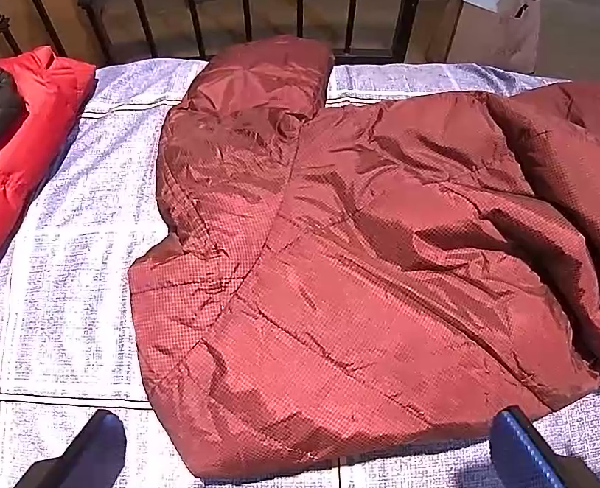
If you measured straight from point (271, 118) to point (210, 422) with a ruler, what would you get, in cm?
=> Close to 21.1 cm.
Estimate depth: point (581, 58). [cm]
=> About 124.8 cm.
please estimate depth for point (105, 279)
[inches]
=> The depth is 14.9 in.
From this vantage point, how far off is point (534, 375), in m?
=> Close to 0.249 m.
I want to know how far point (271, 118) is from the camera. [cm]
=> Looks like 32.1 cm.
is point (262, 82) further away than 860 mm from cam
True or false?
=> false
